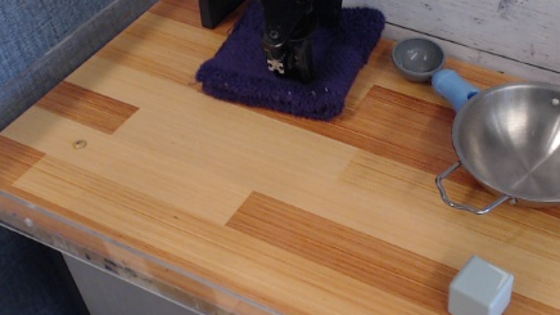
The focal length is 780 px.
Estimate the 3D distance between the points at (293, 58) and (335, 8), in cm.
7.1
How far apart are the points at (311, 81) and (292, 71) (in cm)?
1.8
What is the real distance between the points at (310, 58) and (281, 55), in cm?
2.2
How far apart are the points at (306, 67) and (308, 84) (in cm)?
2.0
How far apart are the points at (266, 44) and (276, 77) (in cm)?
3.5
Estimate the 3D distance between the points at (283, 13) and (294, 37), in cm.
1.6
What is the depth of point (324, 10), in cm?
53.7
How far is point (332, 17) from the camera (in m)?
0.540
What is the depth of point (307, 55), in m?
0.477
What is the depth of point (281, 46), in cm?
45.8
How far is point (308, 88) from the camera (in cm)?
50.6
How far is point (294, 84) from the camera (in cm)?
51.5
